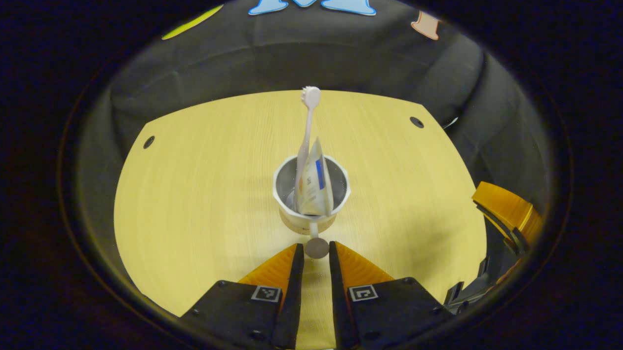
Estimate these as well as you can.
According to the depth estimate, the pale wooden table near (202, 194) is twenty-five centimetres from the camera.
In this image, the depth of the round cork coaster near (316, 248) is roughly thirteen centimetres.
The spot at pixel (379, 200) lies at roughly twenty-seven centimetres from the camera.
